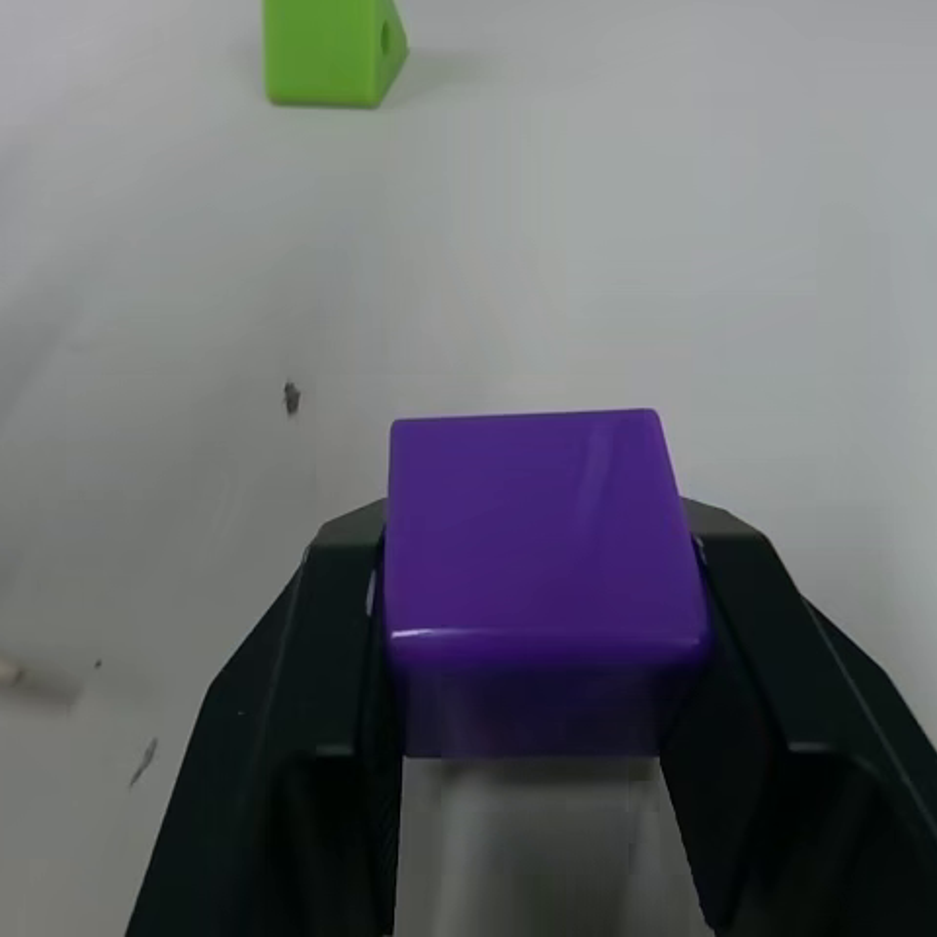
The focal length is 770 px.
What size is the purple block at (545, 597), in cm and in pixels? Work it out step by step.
Physical size ≈ 3.6 cm
Opposite edges: (538, 414), (552, 755)
Size in the image = √((552 - 538)² + (755 - 414)²) = 341 px
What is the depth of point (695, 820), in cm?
6.8
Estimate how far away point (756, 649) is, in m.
0.06
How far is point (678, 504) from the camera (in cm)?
7.4
